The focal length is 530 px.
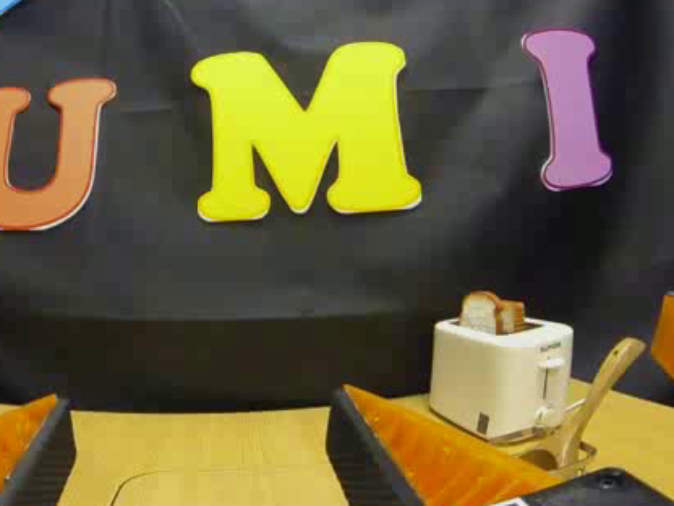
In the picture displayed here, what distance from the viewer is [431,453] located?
0.396 ft

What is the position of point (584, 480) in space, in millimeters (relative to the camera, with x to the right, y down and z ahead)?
(55, 54, 89)

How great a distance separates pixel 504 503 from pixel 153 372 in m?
0.703

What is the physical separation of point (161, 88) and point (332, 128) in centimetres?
26.9

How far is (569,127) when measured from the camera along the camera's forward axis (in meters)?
0.713

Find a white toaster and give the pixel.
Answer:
(504, 375)

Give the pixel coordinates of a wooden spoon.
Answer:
[603, 388]

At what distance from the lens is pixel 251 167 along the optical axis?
0.698 meters

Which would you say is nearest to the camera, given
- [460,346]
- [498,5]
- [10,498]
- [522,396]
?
[10,498]

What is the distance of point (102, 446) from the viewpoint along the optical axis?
572 millimetres

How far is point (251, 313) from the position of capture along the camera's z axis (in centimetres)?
71.2

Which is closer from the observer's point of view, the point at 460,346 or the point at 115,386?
the point at 460,346

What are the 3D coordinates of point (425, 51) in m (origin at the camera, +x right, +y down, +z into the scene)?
(0.144, -0.328, 0.702)

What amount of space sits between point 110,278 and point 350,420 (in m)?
0.633

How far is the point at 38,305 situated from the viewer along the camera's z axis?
2.196ft

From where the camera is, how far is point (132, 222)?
689 mm

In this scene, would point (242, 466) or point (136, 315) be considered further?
point (136, 315)

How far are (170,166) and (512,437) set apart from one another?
0.604 m

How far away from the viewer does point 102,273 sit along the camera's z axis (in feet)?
2.242

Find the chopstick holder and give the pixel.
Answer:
(569,453)
